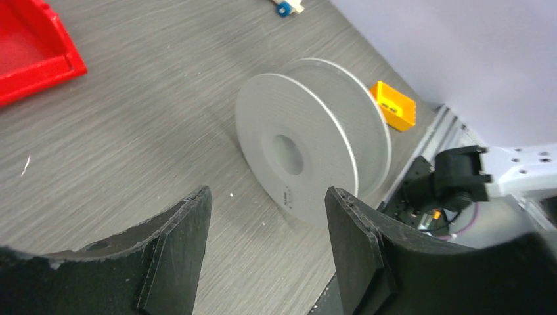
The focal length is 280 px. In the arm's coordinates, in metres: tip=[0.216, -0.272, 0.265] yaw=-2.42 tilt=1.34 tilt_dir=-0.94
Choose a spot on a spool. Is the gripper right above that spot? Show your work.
Spool: pixel (314, 137)
Where the gripper would land: (200, 253)
Gap right in the image: about 0.077 m
Gap up in the image: about 0.095 m
Image right, in the arm's axes = (cos(yaw), sin(yaw)) = (cos(-2.42), sin(-2.42)) = (-0.751, -0.661)
Image up, in the arm's axes = (-sin(yaw), cos(yaw)) = (0.661, -0.751)
Move = gap right * image right + gap up * image up = 0.077 * (-0.751, -0.661) + 0.095 * (0.661, -0.751) = (0.005, -0.122) m
New position = tip + move = (0.216, -0.272) + (0.005, -0.122) = (0.221, -0.394) m
Length of the move = sqrt(0.005^2 + (-0.122)^2) = 0.122 m
Lined up (within 0.02 m)? 0.122 >= 0.02, so no
